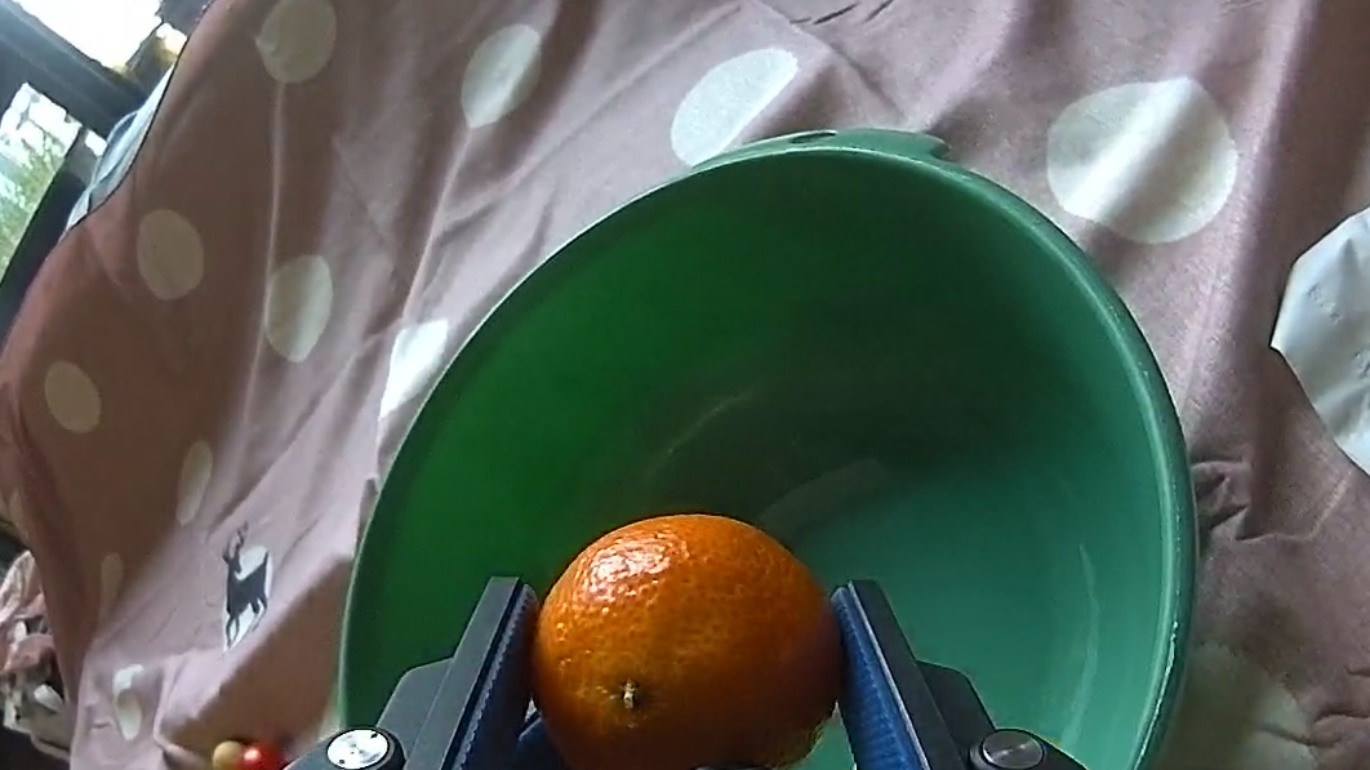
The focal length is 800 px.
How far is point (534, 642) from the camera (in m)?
0.108
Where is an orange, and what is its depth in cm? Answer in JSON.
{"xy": [686, 642], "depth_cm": 9.7}
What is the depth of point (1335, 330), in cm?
14.8
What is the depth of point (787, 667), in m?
0.098
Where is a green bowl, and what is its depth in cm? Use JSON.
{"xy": [830, 341], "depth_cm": 21.9}
